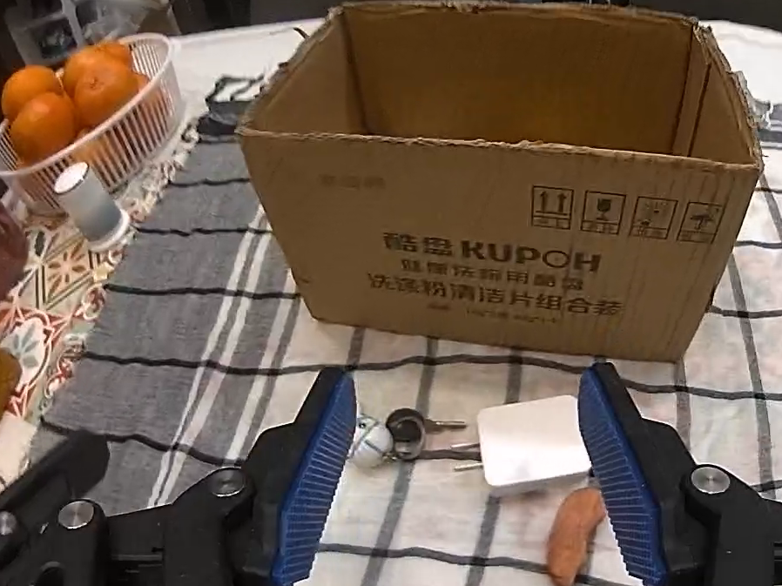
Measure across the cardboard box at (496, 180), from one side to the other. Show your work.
True size ≈ 20.5 cm
Opposite edges: (478, 341), (516, 4)
Size in the image = √((516 - 478)² + (341 - 4)²) = 339 px
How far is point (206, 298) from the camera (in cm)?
36.1
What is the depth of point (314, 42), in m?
0.30
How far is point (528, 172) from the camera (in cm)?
21.0
